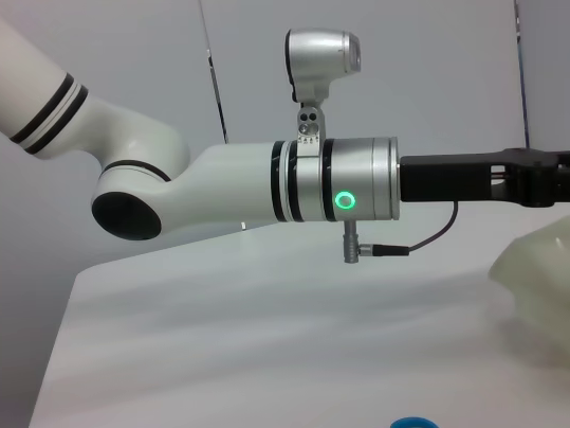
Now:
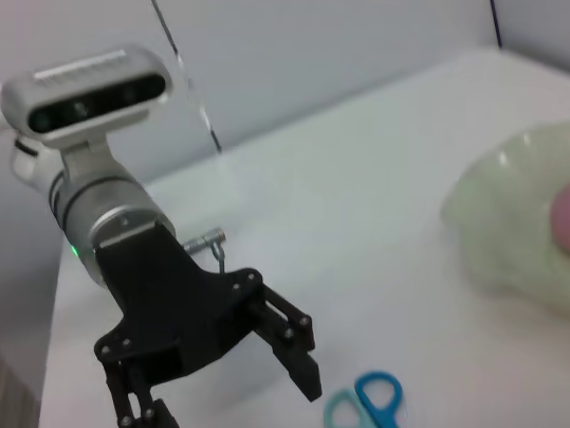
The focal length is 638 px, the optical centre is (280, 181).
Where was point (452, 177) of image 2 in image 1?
[488, 266]
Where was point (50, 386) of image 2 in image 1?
[43, 403]
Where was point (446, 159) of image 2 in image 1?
[481, 252]
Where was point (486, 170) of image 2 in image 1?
[534, 245]
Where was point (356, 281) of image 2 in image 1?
[389, 340]
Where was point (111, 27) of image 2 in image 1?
[168, 87]
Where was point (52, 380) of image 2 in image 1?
[46, 399]
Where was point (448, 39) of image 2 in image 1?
hidden
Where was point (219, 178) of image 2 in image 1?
[242, 248]
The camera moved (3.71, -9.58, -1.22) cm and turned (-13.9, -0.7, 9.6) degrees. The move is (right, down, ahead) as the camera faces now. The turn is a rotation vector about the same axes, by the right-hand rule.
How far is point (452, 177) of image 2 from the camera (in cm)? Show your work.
In image 1: (488, 266)
Lens distortion: small
Corrected for the turn = (488, 266) rotated by (13.9, 0.7, -9.6) degrees = (496, 74)
Parallax in y = 74 - 177 = -103 px
Pixels from centre = 74 - 181 = -107 px
Depth = (focal length * move down - pixels from centre * move ahead) / parallax = (638 * (-9.58) - (-107) * (-1.22)) / (-103) = (-6112.04 - 130.54) / (-103) = -6242.58 / (-103) = 60.6 cm
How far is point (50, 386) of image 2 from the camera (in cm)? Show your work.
In image 1: (43, 403)
Lens distortion: small
Corrected for the turn = (43, 403) rotated by (13.9, 0.7, -9.6) degrees = (91, 273)
Parallax in y = 273 - 386 = -113 px
Pixels from centre = 273 - 181 = 92 px
Depth = (focal length * move down - pixels from centre * move ahead) / parallax = (638 * (-9.58) - 92 * (-1.22)) / (-113) = (-6112.04 - (-112.24)) / (-113) = -5999.8 / (-113) = 53.1 cm
